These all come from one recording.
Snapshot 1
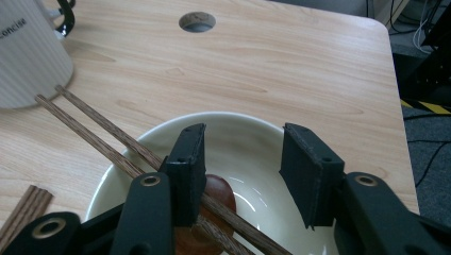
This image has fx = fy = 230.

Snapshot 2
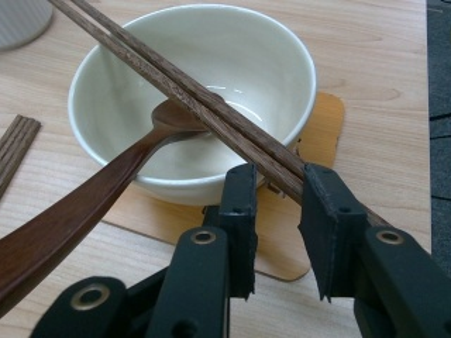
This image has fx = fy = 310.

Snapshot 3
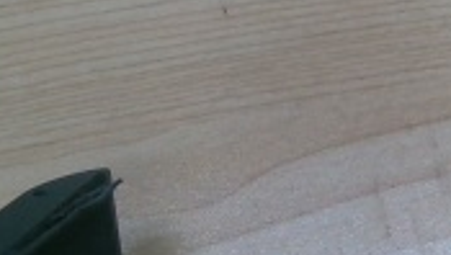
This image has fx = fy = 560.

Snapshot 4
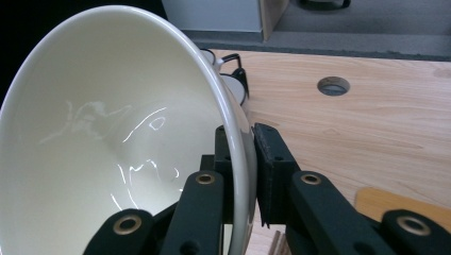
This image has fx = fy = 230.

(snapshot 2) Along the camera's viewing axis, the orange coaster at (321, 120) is 21 cm out.
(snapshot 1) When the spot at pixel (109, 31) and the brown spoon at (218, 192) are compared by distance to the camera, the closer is the brown spoon at (218, 192).
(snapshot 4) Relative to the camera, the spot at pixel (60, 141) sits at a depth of 16 cm.
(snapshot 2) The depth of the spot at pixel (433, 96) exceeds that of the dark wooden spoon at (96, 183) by 86 cm.
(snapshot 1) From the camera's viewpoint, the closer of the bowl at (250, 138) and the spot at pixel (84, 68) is the bowl at (250, 138).
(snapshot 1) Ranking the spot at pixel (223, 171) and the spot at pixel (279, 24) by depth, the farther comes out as the spot at pixel (279, 24).
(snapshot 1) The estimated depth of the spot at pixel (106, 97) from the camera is 24 cm.
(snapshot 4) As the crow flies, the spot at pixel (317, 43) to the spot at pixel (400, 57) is 44 cm.
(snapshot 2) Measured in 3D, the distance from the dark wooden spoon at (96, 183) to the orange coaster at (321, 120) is 16 cm.
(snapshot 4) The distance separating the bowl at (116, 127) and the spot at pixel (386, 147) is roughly 31 cm.
